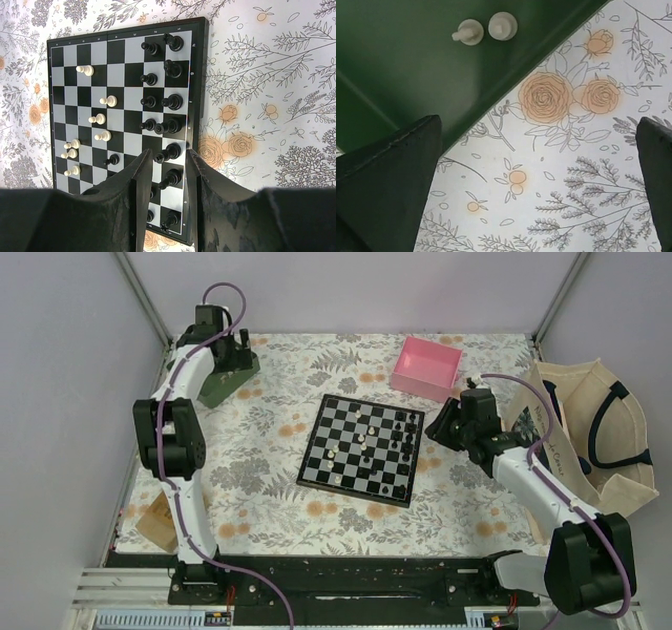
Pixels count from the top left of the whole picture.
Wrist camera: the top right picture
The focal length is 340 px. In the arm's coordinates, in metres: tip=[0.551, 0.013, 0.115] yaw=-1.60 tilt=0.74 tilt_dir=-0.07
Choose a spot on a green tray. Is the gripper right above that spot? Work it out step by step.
Green tray: pixel (351, 60)
Spot straight below the gripper: (533, 90)
Offset right in the picture ≈ -0.130 m
Offset up in the picture ≈ 0.021 m
Picture right, in the arm's axes = (cos(yaw), sin(yaw)) = (cos(-1.60), sin(-1.60)) = (-0.029, -1.000)
Picture up, in the arm's axes = (-sin(yaw), cos(yaw)) = (1.000, -0.029)
Move = offset right · picture right + offset up · picture up = -0.130 · (-0.029, -1.000) + 0.021 · (1.000, -0.029) = (0.025, 0.129) m
Goal = tip + move = (0.551, 0.013) + (0.025, 0.129) = (0.576, 0.142) m
Distance to move = √(0.025² + 0.129²) = 0.131 m
Lined up (within 0.02 m)? 0.131 ≥ 0.02, so no
